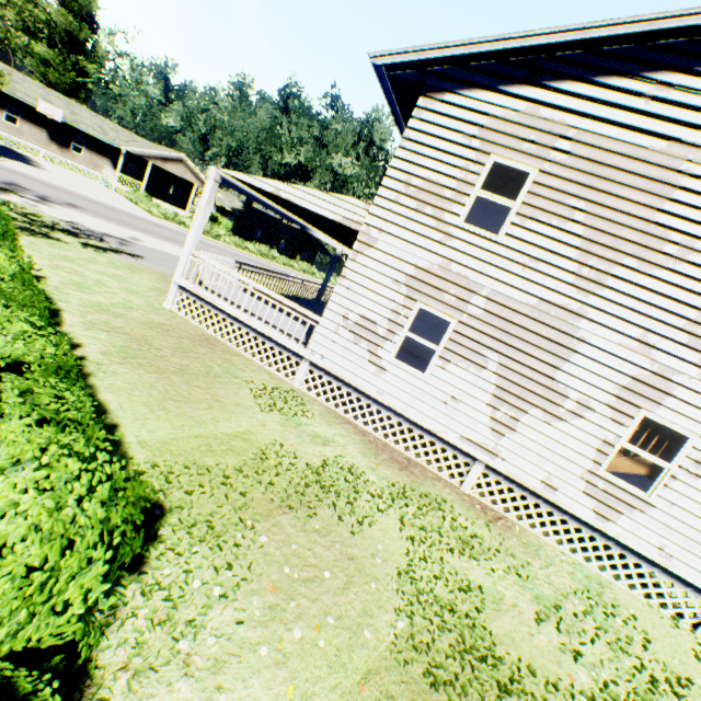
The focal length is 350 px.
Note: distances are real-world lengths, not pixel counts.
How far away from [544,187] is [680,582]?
8.48 m

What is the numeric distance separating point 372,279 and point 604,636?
26.0 feet

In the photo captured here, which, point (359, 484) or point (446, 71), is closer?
point (359, 484)

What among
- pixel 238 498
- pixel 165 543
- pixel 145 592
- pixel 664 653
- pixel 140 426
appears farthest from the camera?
pixel 664 653

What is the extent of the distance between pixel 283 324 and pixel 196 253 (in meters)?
3.34

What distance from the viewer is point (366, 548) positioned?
5152 millimetres

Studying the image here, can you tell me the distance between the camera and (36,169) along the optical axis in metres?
27.5

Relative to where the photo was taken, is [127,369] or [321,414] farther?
[321,414]

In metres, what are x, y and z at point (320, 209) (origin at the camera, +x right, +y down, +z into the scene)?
(-0.78, -3.65, 9.08)

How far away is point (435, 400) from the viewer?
8.38 m

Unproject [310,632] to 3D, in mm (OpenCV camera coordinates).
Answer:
(-418, 2952, 3668)

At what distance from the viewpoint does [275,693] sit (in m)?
3.05

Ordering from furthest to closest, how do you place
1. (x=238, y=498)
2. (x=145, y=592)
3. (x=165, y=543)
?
(x=238, y=498) → (x=165, y=543) → (x=145, y=592)

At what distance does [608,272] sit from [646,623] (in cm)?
670

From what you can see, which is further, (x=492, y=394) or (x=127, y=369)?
(x=492, y=394)

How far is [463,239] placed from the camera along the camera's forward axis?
26.1 ft

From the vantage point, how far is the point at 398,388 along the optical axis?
8.67 m

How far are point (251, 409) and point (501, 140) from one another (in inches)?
310

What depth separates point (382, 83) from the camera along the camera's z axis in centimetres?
850

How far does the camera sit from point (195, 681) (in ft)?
9.47

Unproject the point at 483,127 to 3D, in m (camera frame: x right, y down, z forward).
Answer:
(2.91, -4.88, 7.67)

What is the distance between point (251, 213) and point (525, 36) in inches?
2329

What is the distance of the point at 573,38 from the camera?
6586mm
